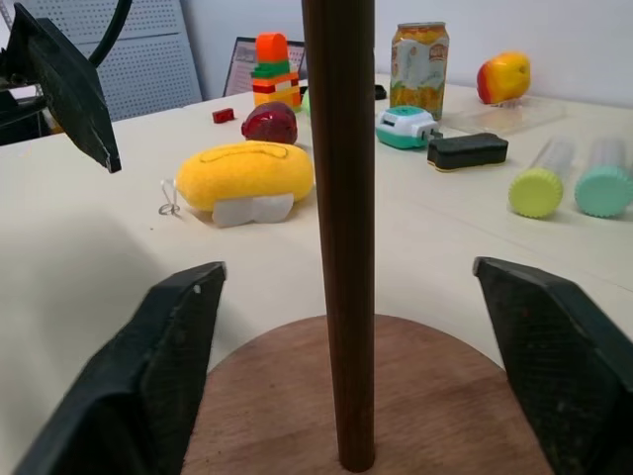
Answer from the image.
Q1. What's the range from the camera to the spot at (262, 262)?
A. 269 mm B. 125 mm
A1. A

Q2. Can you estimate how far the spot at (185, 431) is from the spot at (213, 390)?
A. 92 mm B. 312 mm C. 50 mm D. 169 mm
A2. A

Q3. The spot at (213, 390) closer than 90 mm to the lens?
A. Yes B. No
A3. B

